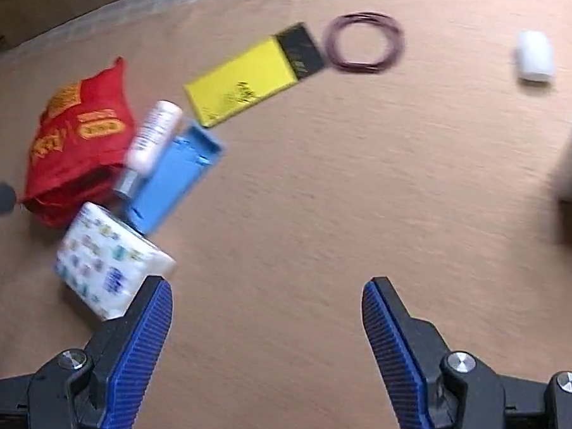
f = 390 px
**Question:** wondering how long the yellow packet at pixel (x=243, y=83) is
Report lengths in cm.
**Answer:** 10.1 cm

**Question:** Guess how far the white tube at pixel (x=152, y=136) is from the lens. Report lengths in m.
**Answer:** 0.258 m

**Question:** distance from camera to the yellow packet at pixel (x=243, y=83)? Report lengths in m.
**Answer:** 0.269 m

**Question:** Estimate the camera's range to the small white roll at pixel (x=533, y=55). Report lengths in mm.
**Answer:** 183 mm

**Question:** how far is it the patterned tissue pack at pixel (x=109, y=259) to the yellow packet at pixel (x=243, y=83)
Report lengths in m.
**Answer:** 0.149 m

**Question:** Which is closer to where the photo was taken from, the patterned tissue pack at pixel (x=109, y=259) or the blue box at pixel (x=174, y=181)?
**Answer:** the patterned tissue pack

